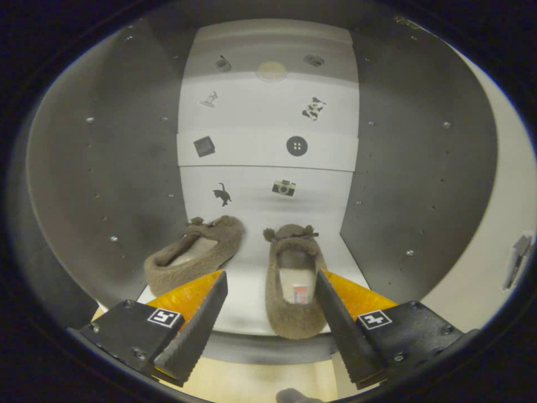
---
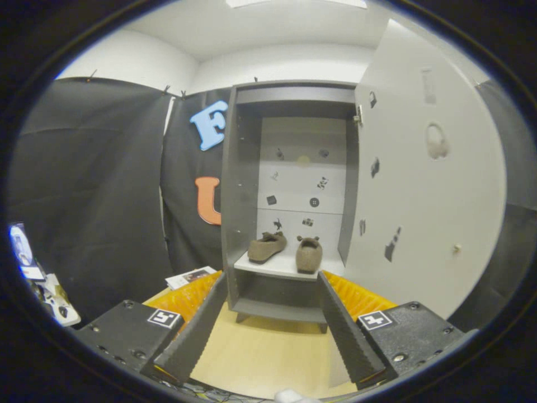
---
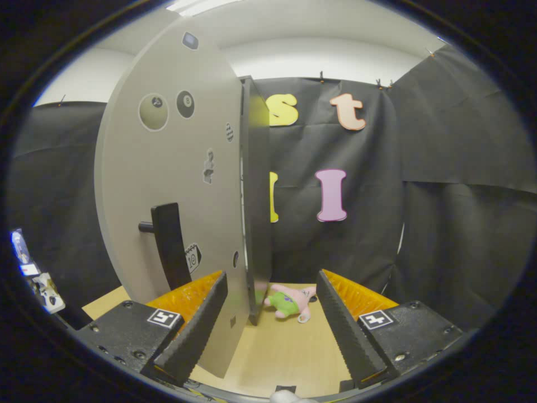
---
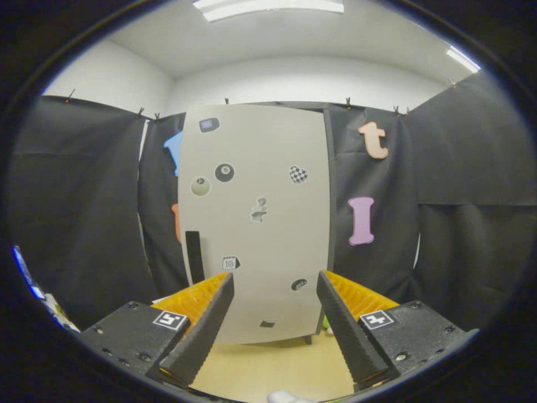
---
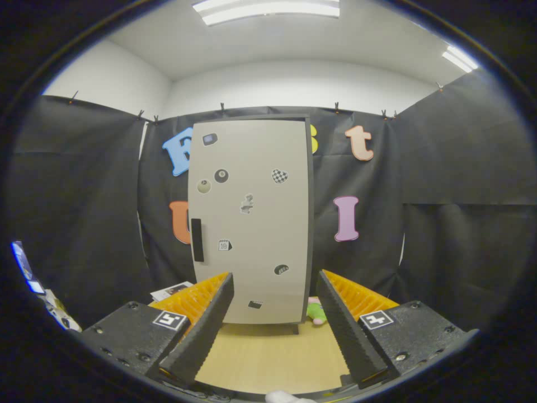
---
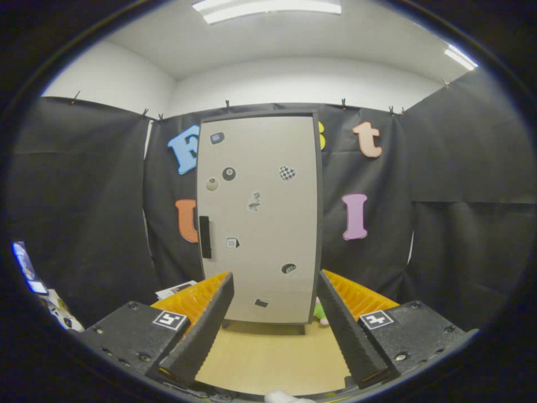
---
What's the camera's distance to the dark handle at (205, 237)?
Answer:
54.3 centimeters
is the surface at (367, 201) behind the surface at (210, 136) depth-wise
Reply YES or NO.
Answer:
YES
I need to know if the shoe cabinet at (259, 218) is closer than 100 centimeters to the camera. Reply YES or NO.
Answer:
YES
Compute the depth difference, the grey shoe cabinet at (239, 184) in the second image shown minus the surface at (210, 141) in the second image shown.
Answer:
-46.3 centimeters
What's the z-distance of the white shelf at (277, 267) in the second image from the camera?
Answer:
51.3 centimeters
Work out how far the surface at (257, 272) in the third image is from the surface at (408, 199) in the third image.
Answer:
88.8 centimeters
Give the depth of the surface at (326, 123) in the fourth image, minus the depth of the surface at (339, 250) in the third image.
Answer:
-50.1 centimeters
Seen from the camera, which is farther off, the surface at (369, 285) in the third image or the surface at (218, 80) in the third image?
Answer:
the surface at (369, 285) in the third image
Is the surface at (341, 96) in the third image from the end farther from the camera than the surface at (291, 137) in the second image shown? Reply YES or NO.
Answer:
YES
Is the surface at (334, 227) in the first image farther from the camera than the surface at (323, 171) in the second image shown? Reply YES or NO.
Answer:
NO
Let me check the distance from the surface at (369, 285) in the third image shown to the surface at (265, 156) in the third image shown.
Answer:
107.5 centimeters
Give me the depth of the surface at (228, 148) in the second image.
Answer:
46.6 centimeters
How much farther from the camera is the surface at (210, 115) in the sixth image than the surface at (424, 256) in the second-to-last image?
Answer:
35.2 centimeters
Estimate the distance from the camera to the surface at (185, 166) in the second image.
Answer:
104.0 centimeters
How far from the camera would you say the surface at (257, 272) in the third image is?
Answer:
53.4 centimeters
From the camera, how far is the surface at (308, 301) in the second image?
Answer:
58.5 centimeters
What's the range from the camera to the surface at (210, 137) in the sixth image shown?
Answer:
54.8 centimeters
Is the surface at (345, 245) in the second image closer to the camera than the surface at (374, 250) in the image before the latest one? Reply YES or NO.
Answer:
YES
